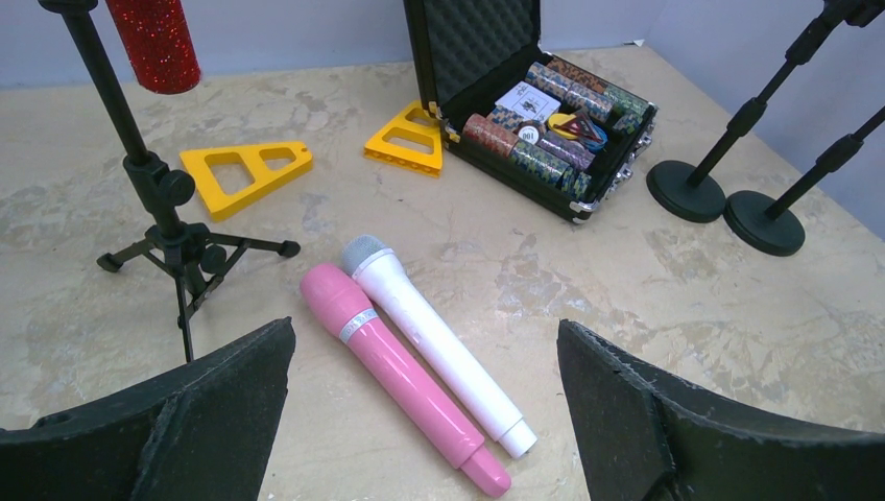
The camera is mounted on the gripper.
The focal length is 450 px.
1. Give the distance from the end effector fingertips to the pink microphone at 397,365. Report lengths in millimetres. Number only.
219
